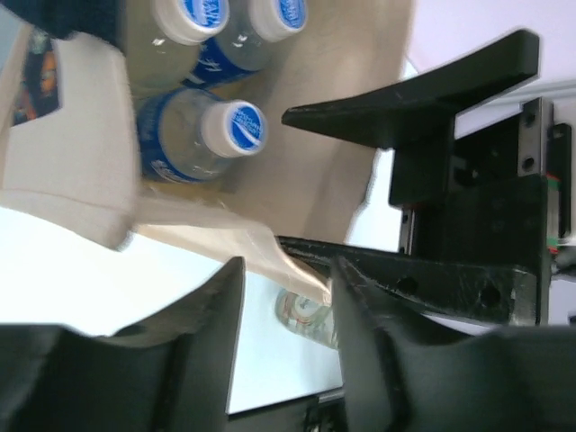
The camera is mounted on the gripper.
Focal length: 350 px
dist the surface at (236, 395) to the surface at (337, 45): 44.8 cm
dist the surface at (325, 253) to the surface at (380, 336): 10.6 cm
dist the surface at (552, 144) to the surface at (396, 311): 11.8 cm
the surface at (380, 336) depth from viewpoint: 6.7 cm
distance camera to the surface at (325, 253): 17.3 cm
